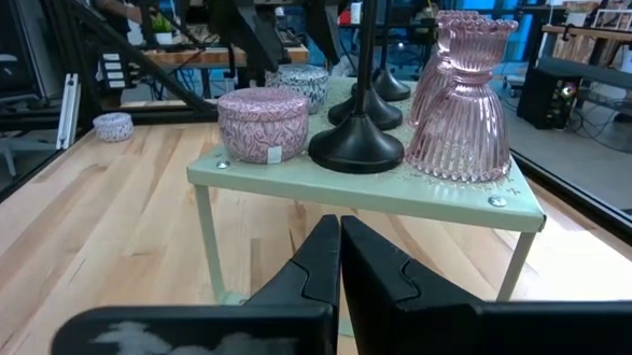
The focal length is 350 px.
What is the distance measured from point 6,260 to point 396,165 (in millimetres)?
391

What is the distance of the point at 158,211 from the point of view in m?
0.433

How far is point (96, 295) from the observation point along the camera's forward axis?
0.311 m

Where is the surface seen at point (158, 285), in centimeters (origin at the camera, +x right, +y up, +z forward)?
(-14.5, -10.0, 32.3)

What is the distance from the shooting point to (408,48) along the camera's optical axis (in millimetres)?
4502

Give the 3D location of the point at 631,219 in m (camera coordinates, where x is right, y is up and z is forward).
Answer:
(0.350, -0.047, 0.389)

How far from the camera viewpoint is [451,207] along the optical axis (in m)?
0.196

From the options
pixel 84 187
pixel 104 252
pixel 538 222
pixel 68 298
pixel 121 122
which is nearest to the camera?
pixel 538 222

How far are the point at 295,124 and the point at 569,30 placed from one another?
3.685 metres

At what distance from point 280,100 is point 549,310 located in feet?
0.686

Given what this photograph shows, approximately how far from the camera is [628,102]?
275.2 cm

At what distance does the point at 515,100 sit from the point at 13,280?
4220 mm

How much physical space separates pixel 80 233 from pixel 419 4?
4.302 meters

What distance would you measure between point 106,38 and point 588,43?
378.8 cm

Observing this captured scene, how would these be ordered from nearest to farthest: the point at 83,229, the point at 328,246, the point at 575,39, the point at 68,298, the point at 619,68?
1. the point at 328,246
2. the point at 68,298
3. the point at 83,229
4. the point at 619,68
5. the point at 575,39

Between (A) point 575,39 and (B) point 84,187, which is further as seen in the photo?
(A) point 575,39

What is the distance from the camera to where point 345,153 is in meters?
0.229

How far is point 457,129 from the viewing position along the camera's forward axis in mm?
217

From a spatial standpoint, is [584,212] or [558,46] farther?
[558,46]

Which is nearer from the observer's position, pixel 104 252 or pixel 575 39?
pixel 104 252

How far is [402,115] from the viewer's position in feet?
1.015

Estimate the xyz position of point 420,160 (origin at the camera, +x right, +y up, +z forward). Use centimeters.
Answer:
(6.9, 1.1, 23.2)

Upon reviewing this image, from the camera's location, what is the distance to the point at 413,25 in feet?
12.724
